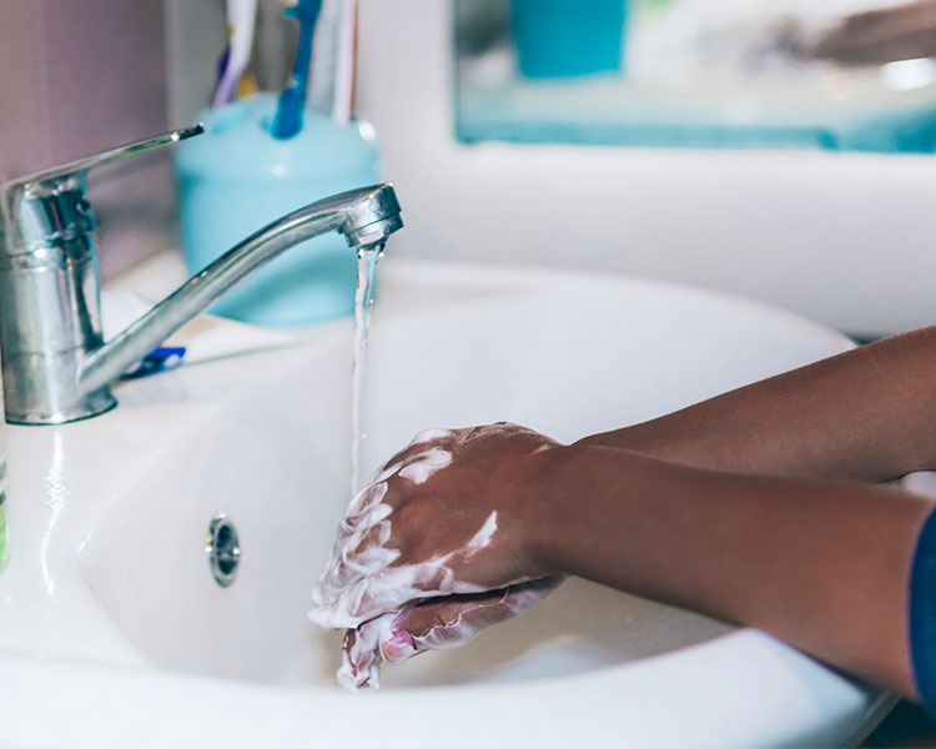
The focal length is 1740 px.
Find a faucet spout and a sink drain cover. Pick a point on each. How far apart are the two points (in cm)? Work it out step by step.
Faucet spout: pixel (236, 266), depth ≈ 62.8 cm
Sink drain cover: pixel (222, 549), depth ≈ 66.7 cm
Difference across the image ≈ 10.7 cm
Depth difference = 66.7 − 62.8 = 3.9 cm
Total distance = √(difference across the image² + depth difference²) = √(10.7² + 3.9²) = 11.4 cm
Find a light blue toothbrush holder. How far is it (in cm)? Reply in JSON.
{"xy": [267, 191], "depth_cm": 73.1}
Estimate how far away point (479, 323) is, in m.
0.783
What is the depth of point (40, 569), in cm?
54.4
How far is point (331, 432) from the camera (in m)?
0.743
